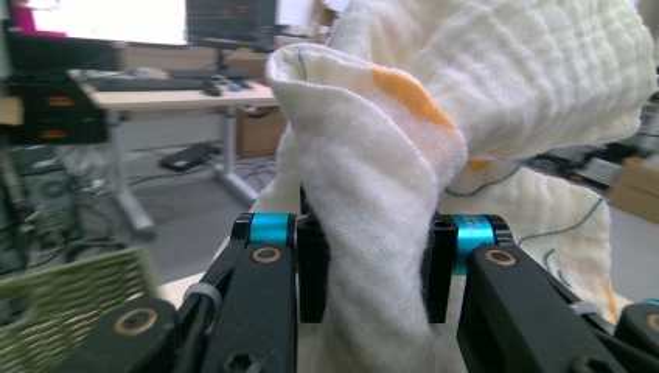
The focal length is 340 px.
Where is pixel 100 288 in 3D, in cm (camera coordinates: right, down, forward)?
(-22.5, 10.0, 32.8)

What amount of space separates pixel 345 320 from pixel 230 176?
2080 millimetres

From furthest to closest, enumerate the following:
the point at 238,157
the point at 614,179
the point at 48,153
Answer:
the point at 614,179
the point at 238,157
the point at 48,153

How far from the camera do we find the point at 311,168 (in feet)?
0.265

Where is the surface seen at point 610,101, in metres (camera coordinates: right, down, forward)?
(0.098, -0.030, 0.117)

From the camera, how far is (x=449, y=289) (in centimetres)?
8.4

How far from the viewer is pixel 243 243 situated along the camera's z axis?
8.4 cm

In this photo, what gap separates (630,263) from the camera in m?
1.946

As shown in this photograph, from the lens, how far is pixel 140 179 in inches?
79.98

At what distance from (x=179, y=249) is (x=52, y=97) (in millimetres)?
1505

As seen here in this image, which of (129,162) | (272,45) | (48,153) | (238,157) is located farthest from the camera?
(238,157)

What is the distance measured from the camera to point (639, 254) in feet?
6.751

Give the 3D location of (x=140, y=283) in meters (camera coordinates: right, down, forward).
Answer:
(-0.196, 0.101, 0.347)

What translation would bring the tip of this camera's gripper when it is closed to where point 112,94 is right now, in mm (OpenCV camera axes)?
(-841, -362, 1169)

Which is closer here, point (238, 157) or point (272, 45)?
point (272, 45)

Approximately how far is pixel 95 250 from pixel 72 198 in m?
0.240

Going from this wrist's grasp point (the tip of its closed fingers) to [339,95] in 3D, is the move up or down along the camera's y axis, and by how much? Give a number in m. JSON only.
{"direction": "up", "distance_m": 0.029}

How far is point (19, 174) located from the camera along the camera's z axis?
1.257 m

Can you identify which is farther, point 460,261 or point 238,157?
point 238,157

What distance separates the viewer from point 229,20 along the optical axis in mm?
1692

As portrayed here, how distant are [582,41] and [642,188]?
10.878 ft

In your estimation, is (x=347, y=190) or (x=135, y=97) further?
(x=135, y=97)

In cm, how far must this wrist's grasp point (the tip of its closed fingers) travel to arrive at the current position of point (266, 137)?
252.4

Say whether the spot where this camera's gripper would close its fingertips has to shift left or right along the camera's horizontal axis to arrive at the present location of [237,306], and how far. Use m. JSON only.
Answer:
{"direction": "left", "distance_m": 0.025}

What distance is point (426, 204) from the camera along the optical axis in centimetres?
7.8

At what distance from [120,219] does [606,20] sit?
75.18 inches

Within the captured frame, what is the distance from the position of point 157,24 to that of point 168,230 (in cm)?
94.2
